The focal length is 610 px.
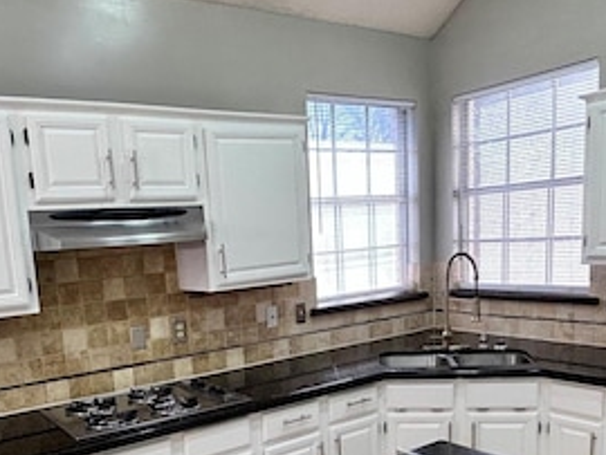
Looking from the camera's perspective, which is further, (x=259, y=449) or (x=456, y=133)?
(x=456, y=133)

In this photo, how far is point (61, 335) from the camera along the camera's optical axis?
2.62m

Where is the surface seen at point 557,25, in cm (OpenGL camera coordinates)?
(131, 100, -370)

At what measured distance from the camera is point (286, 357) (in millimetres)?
3466

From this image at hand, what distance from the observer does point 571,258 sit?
369 centimetres

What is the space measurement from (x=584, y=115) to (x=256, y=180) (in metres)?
1.83

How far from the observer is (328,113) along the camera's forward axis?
12.7 ft

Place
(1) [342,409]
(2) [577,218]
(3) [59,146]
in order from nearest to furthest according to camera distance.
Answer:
(3) [59,146], (1) [342,409], (2) [577,218]

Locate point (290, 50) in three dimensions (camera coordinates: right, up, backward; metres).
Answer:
(-0.09, 0.91, -3.61)

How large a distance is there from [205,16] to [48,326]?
171 cm

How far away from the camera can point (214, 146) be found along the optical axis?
111 inches

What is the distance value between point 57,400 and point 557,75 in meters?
3.12

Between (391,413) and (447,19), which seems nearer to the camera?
(391,413)

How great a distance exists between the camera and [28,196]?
2283mm

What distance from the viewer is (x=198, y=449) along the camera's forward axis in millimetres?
2405

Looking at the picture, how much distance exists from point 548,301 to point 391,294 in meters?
0.93

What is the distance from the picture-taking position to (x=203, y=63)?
3234 millimetres

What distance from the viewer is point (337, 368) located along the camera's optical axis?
3204mm

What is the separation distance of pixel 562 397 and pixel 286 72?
220 centimetres

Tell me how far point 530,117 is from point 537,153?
0.69ft

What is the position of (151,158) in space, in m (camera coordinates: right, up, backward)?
(-0.64, 0.27, -2.61)

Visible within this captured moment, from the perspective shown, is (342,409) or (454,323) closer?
(342,409)

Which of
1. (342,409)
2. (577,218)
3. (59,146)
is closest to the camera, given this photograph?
(59,146)
